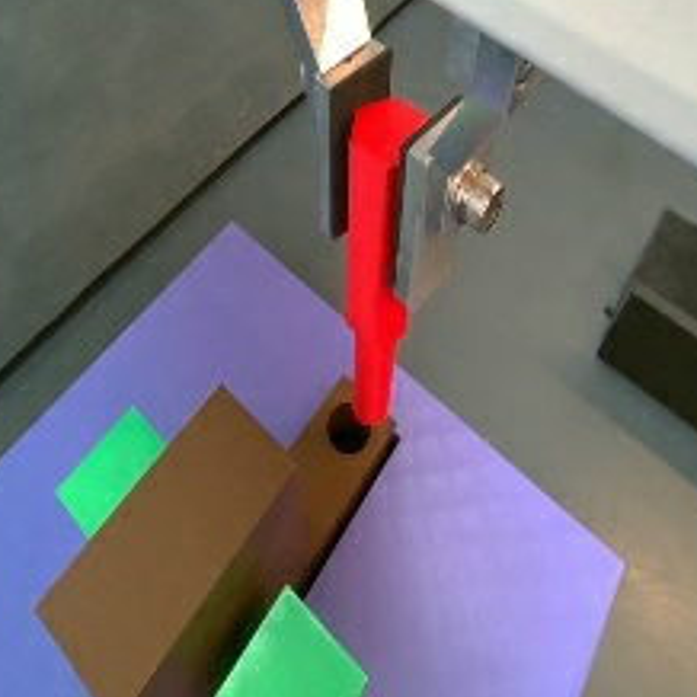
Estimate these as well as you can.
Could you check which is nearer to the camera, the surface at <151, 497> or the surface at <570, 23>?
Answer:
The surface at <570, 23>
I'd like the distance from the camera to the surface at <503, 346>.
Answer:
Roughly 31.6 centimetres
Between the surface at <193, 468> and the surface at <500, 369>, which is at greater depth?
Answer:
The surface at <500, 369>
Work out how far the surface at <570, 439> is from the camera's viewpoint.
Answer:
Roughly 28.9 centimetres
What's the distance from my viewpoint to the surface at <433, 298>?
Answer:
Roughly 33.1 centimetres
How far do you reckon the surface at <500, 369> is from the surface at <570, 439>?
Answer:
Roughly 5.0 centimetres
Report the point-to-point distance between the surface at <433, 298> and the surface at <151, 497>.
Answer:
Roughly 23.6 centimetres
